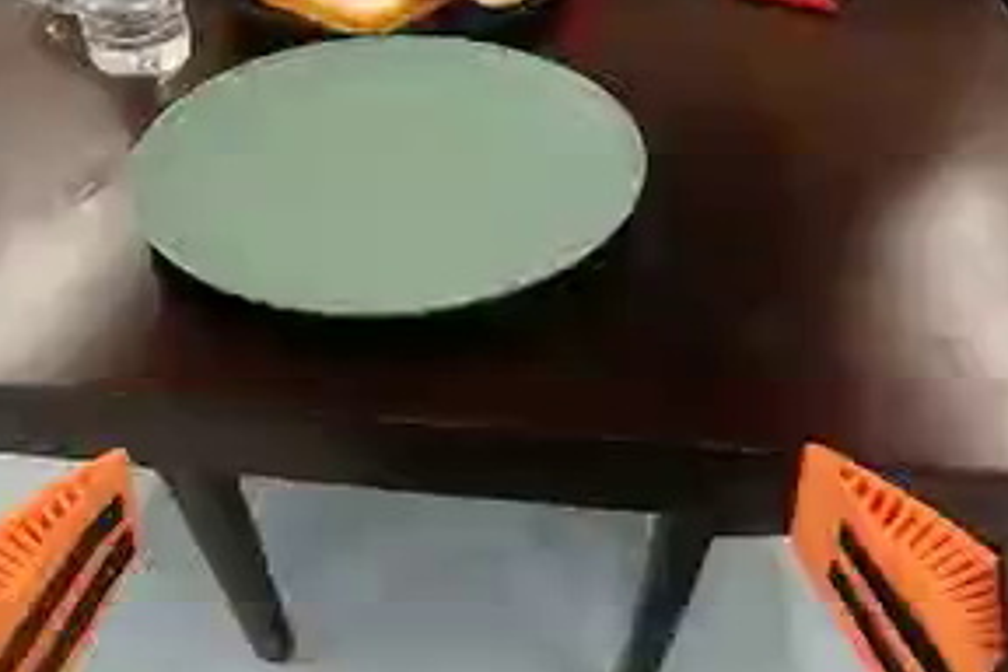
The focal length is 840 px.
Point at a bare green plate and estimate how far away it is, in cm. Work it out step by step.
Pixel: (351, 176)
Opposite edges: (131, 178), (642, 178)
Span in pixels = 642 - 131 = 511 px
Physical span ~ 24.4 cm
Depth = focal length * physical span / span in pixels = 840 * 24.4 / 511 = 40.1 cm
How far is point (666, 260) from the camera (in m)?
0.380
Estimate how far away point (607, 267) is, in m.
0.376
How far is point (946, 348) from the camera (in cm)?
33.6
